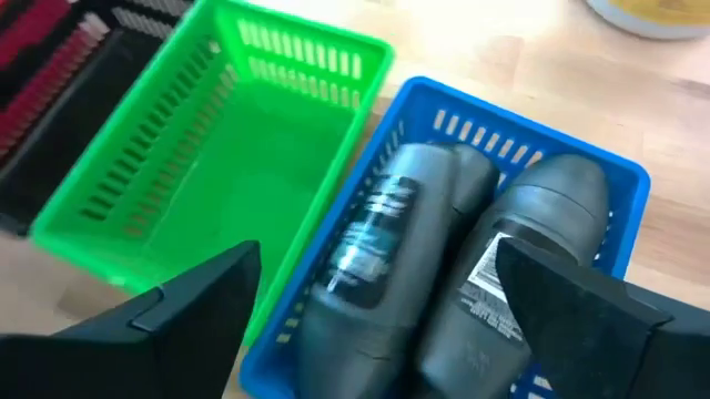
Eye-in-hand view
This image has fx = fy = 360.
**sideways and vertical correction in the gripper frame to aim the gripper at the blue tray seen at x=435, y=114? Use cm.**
Go 2.9 cm right and 3.3 cm up.

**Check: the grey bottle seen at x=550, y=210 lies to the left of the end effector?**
no

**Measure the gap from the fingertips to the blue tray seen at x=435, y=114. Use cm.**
It's 9.7 cm.

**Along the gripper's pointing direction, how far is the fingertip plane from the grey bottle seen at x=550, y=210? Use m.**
Approx. 0.030 m.

